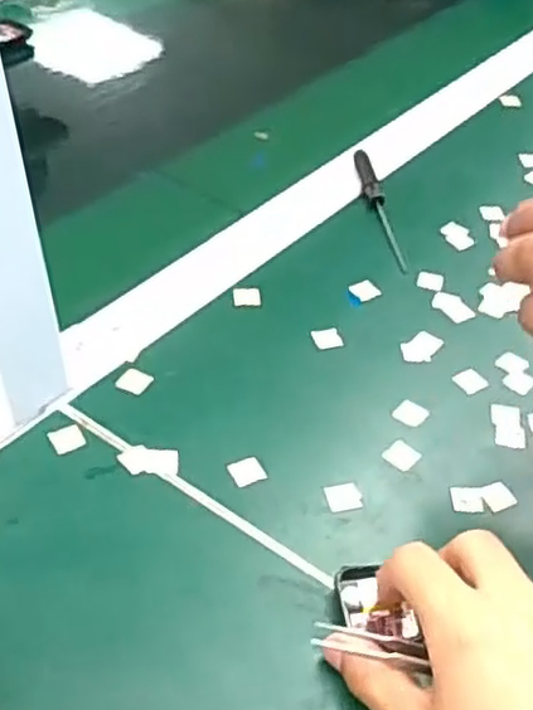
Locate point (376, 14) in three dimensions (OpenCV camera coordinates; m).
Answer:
(0.245, -0.733, 1.965)

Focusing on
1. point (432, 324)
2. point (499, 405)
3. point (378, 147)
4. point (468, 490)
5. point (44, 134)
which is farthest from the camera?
point (44, 134)

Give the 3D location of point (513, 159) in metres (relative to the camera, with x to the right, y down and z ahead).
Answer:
(0.196, -0.152, 0.681)

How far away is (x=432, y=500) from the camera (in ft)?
1.381

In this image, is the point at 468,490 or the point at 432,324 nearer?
the point at 468,490

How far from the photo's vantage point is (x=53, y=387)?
0.452 meters

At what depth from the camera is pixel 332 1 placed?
2.004 metres

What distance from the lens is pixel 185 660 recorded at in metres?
0.352

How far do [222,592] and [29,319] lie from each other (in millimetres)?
161

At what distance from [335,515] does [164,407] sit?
0.383 feet

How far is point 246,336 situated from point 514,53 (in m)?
0.490

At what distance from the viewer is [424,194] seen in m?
0.632

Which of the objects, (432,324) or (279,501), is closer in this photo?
(279,501)

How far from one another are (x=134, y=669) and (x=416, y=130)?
0.498 m

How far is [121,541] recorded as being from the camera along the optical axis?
39.8cm

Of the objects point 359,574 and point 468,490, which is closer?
point 359,574

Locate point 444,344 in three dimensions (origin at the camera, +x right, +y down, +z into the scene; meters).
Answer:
(0.109, -0.006, 0.512)

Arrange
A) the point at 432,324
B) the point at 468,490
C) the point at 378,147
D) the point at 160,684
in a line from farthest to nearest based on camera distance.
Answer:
the point at 378,147, the point at 432,324, the point at 468,490, the point at 160,684

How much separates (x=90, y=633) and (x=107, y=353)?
18.0cm

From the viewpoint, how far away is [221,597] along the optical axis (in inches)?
14.80

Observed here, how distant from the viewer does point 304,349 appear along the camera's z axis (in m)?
0.505

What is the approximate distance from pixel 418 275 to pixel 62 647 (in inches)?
13.23

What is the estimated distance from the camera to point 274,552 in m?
0.391
